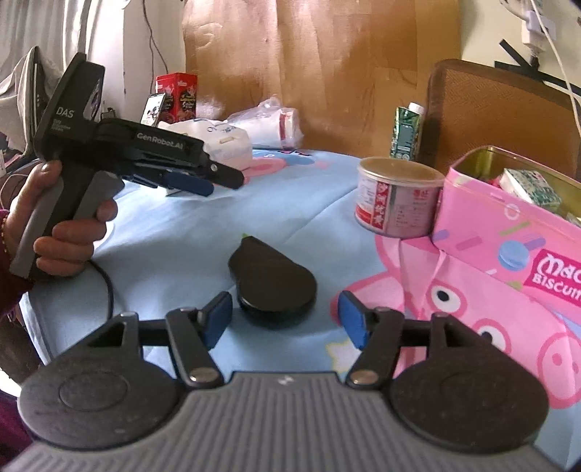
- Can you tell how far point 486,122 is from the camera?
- 36.0 centimeters
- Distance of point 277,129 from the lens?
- 51.2 centimeters
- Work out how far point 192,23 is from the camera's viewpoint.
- 61.1 centimeters
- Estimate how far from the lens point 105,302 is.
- 15.5 centimeters
